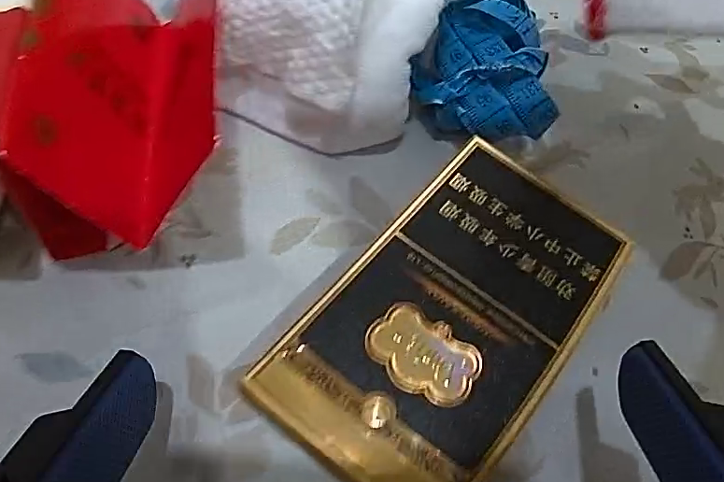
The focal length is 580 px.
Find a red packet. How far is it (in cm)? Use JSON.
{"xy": [107, 129], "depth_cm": 13.5}
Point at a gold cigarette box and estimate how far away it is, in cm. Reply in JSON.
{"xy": [424, 361], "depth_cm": 12.3}
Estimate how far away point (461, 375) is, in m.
0.12
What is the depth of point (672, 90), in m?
0.20
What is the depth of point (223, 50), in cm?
15.7
